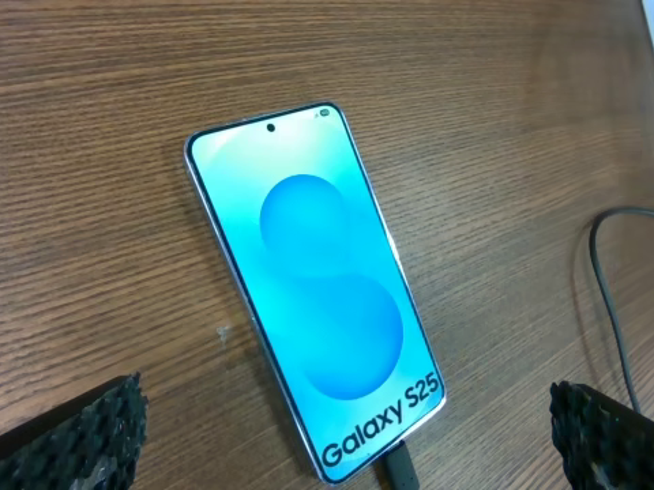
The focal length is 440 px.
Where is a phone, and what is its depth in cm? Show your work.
Location: (277, 170)
Edge pixels: (255, 118), (393, 445)
Size in the image = √((393 − 255)² + (445 − 118)²) = 355 px
Real size ≈ 14.5 cm
Depth = focal length × real size ÷ size in the image = 440 × 14.5 ÷ 355 = 18.0 cm
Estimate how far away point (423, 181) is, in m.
0.224
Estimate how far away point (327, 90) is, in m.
0.199
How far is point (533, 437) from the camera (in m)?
0.249
